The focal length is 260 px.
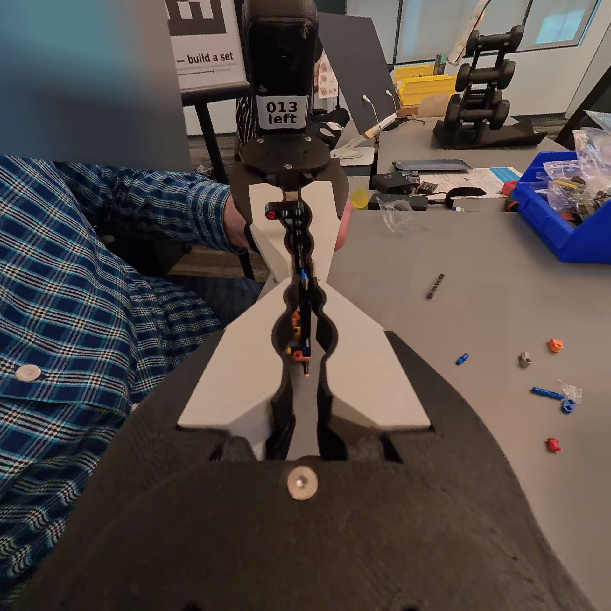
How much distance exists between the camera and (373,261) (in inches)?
17.40

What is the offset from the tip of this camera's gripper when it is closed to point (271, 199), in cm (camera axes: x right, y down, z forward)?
(-2.6, -6.3, 3.6)

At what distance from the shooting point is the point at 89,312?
0.634 feet

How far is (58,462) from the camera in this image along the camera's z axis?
0.163 meters

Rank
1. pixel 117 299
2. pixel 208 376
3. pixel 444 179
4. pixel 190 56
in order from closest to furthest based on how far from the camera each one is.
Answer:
pixel 208 376 < pixel 117 299 < pixel 190 56 < pixel 444 179

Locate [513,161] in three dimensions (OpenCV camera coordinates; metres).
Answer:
(0.635, -0.442, 0.784)

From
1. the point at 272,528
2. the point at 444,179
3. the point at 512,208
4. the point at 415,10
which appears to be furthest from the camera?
the point at 415,10

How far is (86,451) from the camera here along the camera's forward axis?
0.604 ft

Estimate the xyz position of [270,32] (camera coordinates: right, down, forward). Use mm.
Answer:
(-21, -159, 150)

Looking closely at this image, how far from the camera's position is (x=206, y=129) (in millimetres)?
550

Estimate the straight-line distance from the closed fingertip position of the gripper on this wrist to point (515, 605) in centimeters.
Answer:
13.3

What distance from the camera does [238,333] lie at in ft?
0.305

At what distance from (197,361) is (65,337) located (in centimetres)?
16.5

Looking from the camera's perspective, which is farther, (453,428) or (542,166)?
(542,166)

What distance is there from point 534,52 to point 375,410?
5.663 m

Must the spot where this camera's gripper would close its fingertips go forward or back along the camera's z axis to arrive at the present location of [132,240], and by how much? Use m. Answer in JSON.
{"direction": "forward", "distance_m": 0.321}

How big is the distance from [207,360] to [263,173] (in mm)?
169

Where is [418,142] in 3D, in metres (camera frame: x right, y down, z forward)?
(0.453, -0.652, 1.023)

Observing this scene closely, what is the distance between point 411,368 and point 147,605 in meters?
0.074

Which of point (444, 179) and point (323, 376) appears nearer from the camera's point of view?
point (323, 376)

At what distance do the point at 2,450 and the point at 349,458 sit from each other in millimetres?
198

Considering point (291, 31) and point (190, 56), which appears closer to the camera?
point (291, 31)

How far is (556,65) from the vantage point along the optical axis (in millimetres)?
3472

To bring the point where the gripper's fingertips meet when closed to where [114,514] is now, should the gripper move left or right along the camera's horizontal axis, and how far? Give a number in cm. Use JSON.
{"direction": "left", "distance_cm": 3.7}

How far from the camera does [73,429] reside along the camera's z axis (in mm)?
161

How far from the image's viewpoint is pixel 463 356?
0.287 m

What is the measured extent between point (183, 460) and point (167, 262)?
192.2cm
